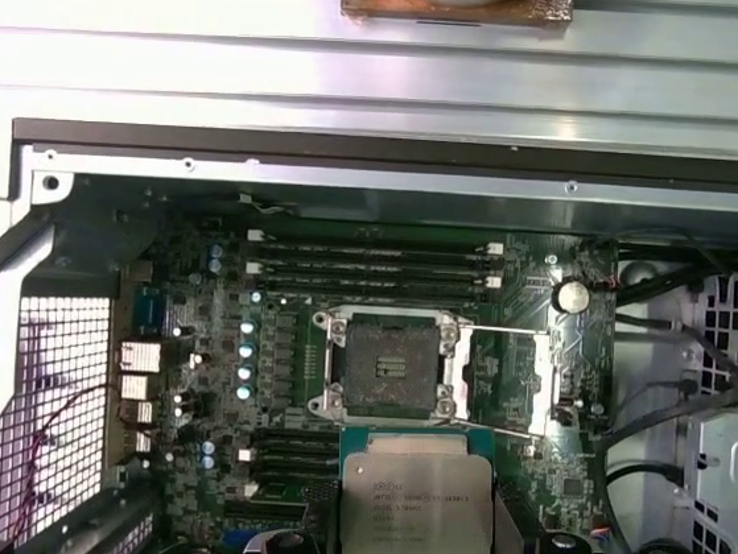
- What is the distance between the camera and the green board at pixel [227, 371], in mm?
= 336
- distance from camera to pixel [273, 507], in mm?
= 330
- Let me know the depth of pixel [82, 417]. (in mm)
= 276
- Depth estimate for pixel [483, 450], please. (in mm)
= 157
